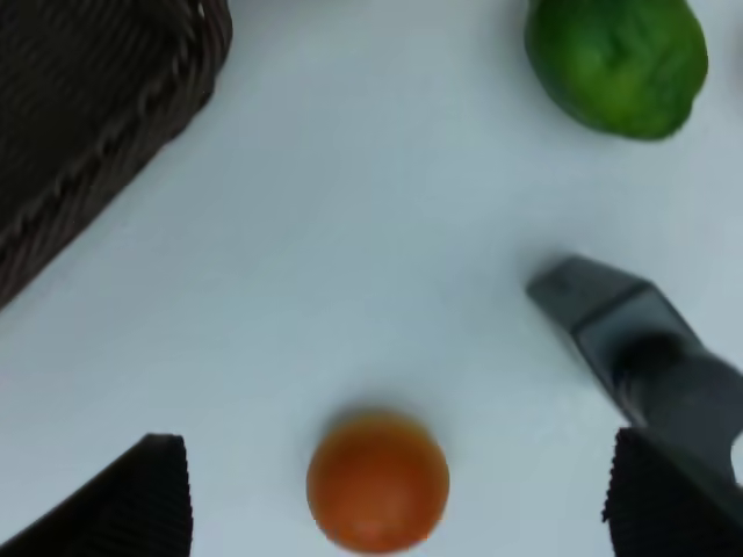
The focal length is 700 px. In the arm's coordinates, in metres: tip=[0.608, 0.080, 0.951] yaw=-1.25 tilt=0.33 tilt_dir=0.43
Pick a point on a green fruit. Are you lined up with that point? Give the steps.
Green fruit: at (622, 63)
Spot straight below the gripper: (399, 309)
Gap right in the image ≈ 0.084 m
Gap up in the image ≈ 0.100 m
Image right, in the arm's axes = (cos(yaw), sin(yaw)) = (cos(-1.25), sin(-1.25)) = (0.315, -0.949)
Image up, in the arm's axes = (-sin(yaw), cos(yaw)) = (0.949, 0.315)
Move = gap right * image right + gap up * image up = 0.084 * (0.315, -0.949) + 0.100 * (0.949, 0.315) = (0.121, -0.048) m
Goal = tip + move = (0.608, 0.080) + (0.121, -0.048) = (0.729, 0.032) m
Distance to move = sqrt(0.121^2 + (-0.048)^2) = 0.130 m
Lined up (within 0.02 m)? 0.130 >= 0.02, so no
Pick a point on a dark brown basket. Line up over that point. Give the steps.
Dark brown basket: at (107, 78)
Spot straight below the gripper: (399, 309)
Gap right in the image ≈ -0.131 m
Gap up in the image ≈ 0.106 m
Image right, in the arm's axes = (cos(yaw), sin(yaw)) = (cos(-1.25), sin(-1.25)) = (0.315, -0.949)
Image up, in the arm's axes = (-sin(yaw), cos(yaw)) = (0.949, 0.315)
Move = gap right * image right + gap up * image up = -0.131 * (0.315, -0.949) + 0.106 * (0.949, 0.315) = (0.059, 0.158) m
Goal = tip + move = (0.608, 0.080) + (0.059, 0.158) = (0.667, 0.238) m
Distance to move = sqrt(0.059^2 + 0.158^2) = 0.169 m
Lined up before the move (within 0.02 m)? 0.169 >= 0.02, so no
